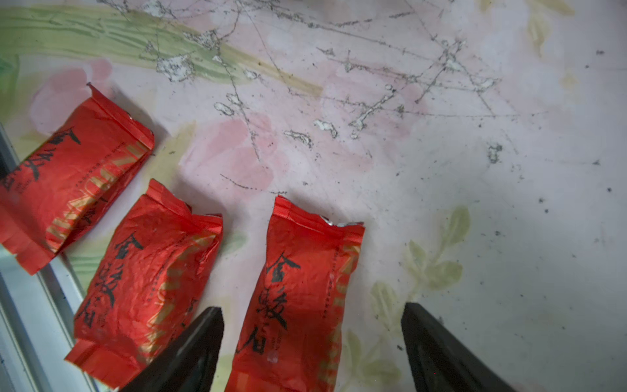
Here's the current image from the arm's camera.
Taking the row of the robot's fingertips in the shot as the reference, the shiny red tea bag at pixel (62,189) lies above it.
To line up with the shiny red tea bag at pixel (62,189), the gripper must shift left.
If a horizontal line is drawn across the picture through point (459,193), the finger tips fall below it.
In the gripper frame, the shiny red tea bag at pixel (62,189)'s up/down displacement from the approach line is 31 millimetres up.
